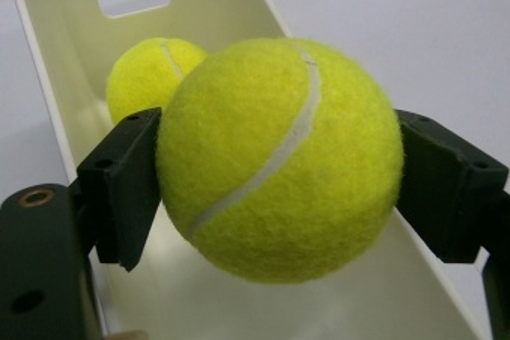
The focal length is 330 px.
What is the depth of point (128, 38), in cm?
19.7
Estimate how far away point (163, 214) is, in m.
0.191
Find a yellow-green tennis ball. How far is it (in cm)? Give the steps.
Position in the image: (154, 65)
Edges: (112, 120), (177, 39)
Span in pixels = sqrt((177 - 112)**2 + (120 - 39)**2) = 104 px
True span ~ 5.4 cm
Distance = focal length * true span / span in pixels = 330 * 5.4 / 104 = 17.1 cm
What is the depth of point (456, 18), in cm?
29.5
